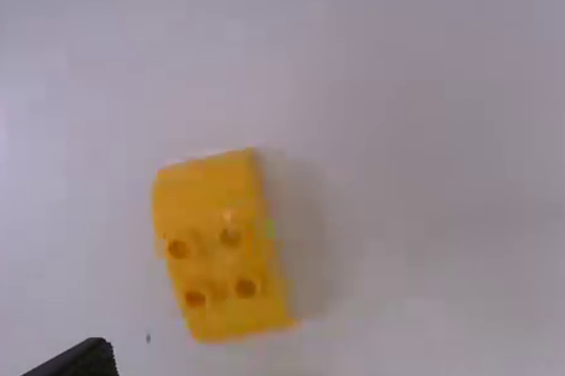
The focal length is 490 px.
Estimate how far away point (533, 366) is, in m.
0.169
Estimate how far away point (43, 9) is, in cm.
14.9
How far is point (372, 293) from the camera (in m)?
0.165
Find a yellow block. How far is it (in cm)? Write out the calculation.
Location: (213, 228)
Edges: (197, 160), (238, 335)
Apparent span = sqrt((238 - 197)**2 + (335 - 160)**2) = 180 px
Actual span ~ 5.5 cm
Distance from the camera = focal length * actual span / apparent span = 490 * 5.5 / 180 = 15.0 cm
